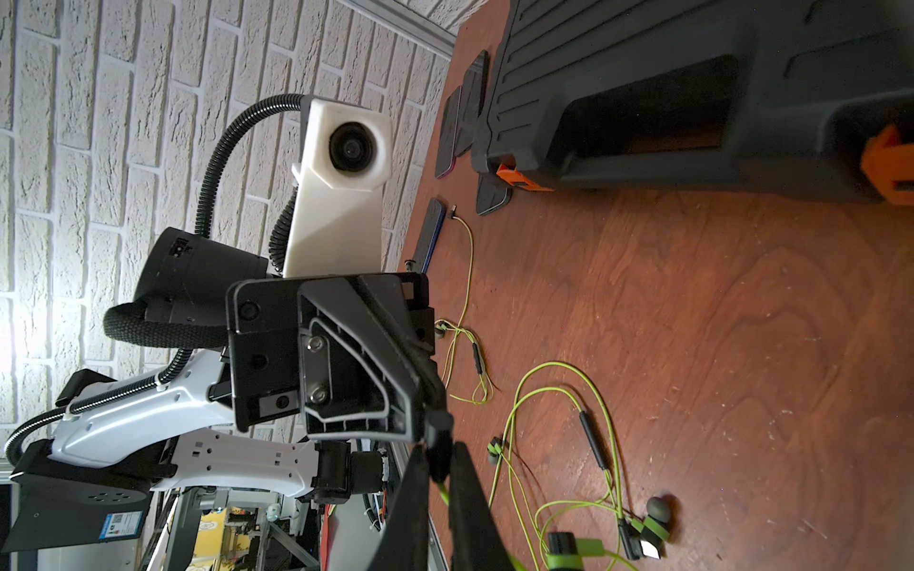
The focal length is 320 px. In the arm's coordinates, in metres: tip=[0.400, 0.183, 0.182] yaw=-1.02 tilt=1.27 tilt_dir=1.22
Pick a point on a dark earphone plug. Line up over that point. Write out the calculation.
Dark earphone plug: at (437, 468)
Going straight down, the gripper lands at: (738, 446)
Error right in the image ≈ 0.005 m (measured parallel to the ground, though from here the point appears left of the landing spot)
Error up in the image ≈ -0.001 m
Image right, in the arm's axes = (cos(yaw), sin(yaw)) = (cos(-1.02), sin(-1.02)) = (0.523, -0.852)
Image up, in the arm's axes = (-sin(yaw), cos(yaw)) = (0.852, 0.523)
Move = error right × image right + error up × image up = 0.005 × (0.523, -0.852) + (-0.001) × (0.852, 0.523) = (0.002, -0.005) m
Target = tip + move = (0.400, 0.183) + (0.002, -0.005) = (0.402, 0.178) m
Distance to move = √(0.002² + (-0.005)²) = 0.005 m
Lined up before the move (within 0.02 m)? 0.005 < 0.02, so yes
